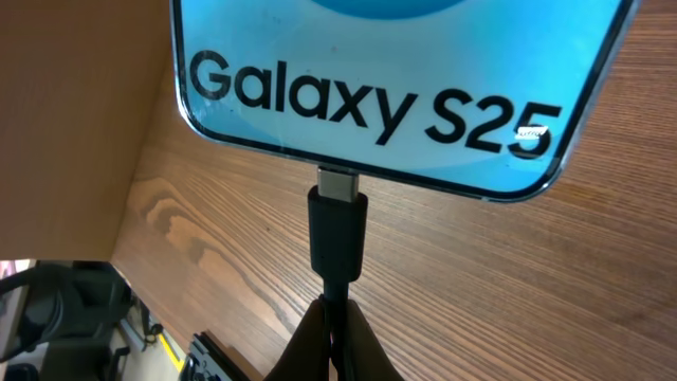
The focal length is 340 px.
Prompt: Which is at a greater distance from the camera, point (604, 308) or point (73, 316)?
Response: point (73, 316)

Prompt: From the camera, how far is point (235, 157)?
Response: 0.555 m

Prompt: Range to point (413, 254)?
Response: 0.353 m

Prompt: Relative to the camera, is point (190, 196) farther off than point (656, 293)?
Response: yep

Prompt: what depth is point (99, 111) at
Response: 0.677 m

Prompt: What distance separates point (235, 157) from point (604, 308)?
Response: 0.492 m

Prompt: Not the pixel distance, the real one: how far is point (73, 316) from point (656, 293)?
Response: 2.063 m

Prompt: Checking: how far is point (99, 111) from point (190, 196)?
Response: 0.274 m

